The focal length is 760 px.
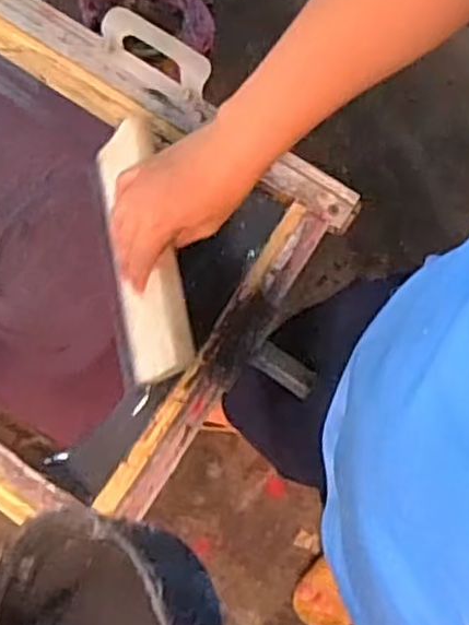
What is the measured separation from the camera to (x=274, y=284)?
0.689 meters

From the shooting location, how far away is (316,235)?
0.704 m

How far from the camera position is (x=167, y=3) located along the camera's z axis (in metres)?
1.253

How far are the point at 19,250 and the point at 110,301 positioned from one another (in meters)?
0.100

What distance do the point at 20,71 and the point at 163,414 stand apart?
36.3 cm

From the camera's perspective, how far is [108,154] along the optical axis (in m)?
0.638

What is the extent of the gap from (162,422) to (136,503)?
66mm

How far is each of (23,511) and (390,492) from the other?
380 mm

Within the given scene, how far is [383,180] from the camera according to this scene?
1.468 m

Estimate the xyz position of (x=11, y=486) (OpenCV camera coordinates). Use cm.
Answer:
(-18.2, 13.6, 64.5)

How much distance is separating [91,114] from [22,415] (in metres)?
0.290

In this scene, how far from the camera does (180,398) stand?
0.664 meters

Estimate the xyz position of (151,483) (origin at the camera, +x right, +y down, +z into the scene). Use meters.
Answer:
(-0.069, 0.135, 0.657)

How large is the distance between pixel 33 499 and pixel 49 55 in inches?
16.08

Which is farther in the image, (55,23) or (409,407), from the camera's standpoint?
(55,23)

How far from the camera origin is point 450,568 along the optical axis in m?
0.325

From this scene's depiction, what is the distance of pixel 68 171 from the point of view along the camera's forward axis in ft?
2.340

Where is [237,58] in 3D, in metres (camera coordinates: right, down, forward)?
(0.007, -0.534, 1.524)

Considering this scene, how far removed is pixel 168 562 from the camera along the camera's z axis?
408 millimetres
